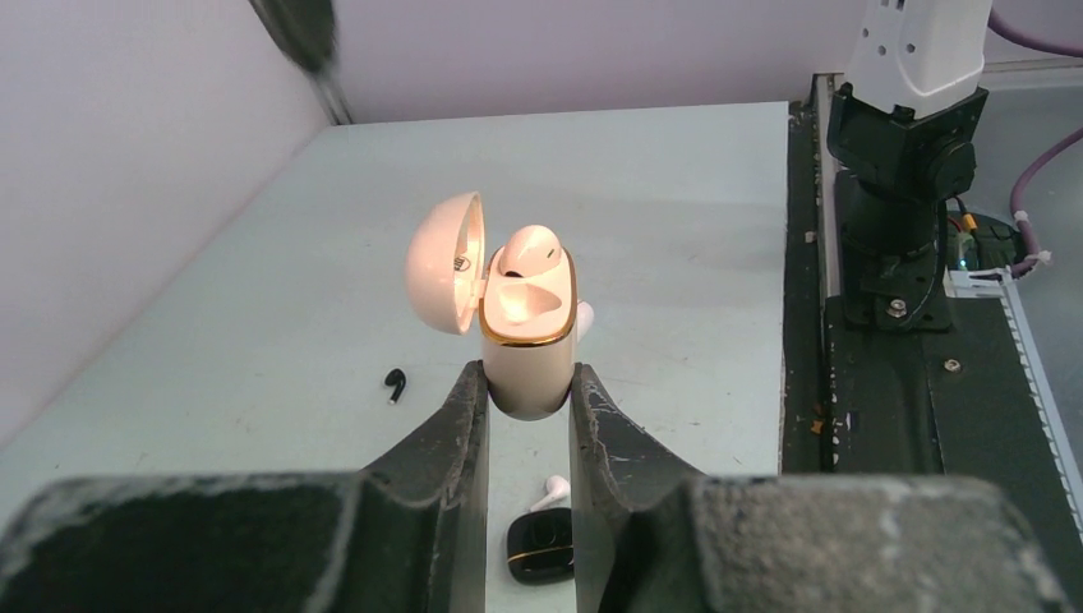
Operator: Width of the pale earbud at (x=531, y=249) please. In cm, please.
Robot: About 1.5 cm across.
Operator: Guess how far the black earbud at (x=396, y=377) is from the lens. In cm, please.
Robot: The camera is 48.2 cm from the black earbud at (x=396, y=377).
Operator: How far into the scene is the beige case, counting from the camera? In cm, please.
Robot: Maybe 13.0 cm.
